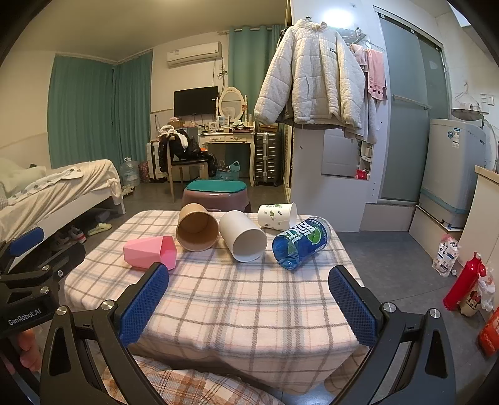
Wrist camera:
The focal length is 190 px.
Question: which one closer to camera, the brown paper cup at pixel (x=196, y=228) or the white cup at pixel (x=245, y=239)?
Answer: the white cup

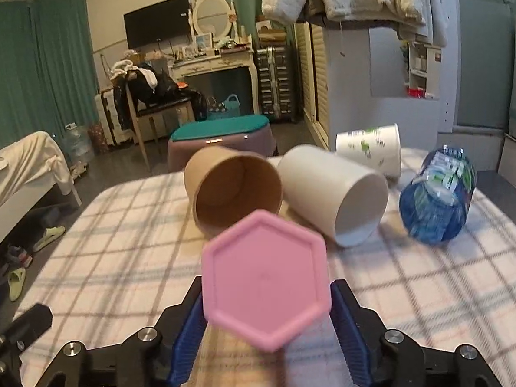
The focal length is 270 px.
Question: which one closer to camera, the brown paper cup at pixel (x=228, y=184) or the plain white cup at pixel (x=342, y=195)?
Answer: the plain white cup

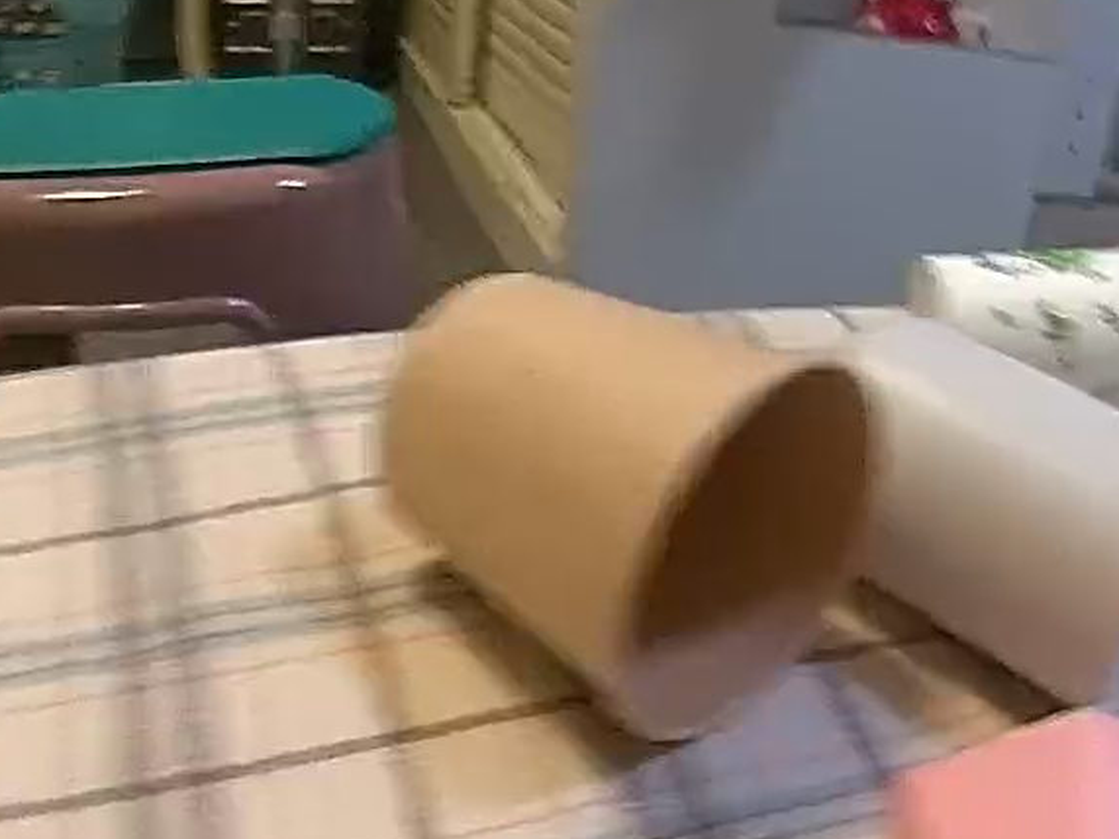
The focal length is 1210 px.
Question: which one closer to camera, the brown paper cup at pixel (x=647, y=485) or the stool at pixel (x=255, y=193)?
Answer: the brown paper cup

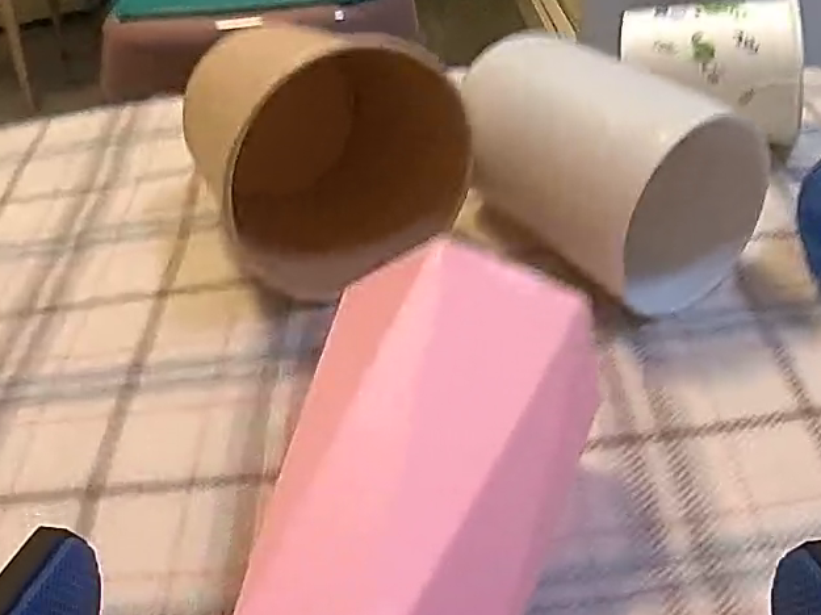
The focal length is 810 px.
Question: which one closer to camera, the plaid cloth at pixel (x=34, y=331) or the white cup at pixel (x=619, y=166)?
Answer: the white cup

